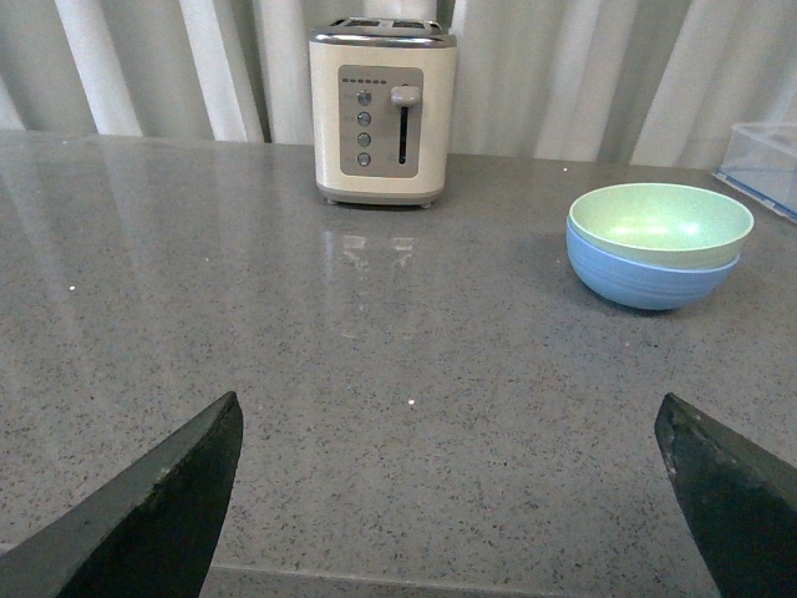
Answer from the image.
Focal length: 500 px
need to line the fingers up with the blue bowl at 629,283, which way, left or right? right
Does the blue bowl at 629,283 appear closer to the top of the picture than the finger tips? yes
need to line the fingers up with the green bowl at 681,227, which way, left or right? right
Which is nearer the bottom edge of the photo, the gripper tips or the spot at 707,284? the gripper tips
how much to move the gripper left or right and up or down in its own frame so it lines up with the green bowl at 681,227 right: 24.9 cm; down: 9.3 cm
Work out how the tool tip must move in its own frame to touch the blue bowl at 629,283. right: 16.8 cm; down: 10.4 cm; forward: 25.8 cm
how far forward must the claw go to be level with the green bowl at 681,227 34.6 cm
